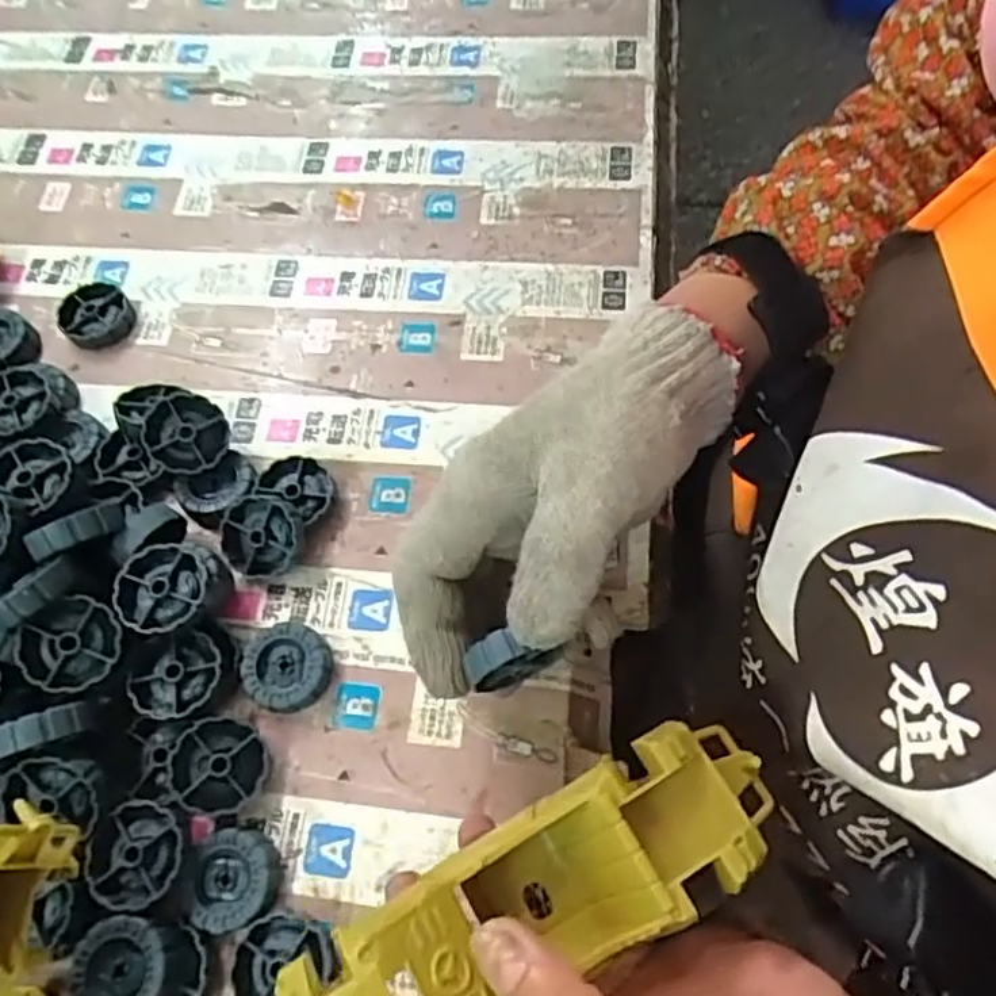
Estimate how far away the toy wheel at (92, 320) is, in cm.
44.6
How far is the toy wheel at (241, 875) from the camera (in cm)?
32.3
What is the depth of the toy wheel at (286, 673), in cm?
35.4
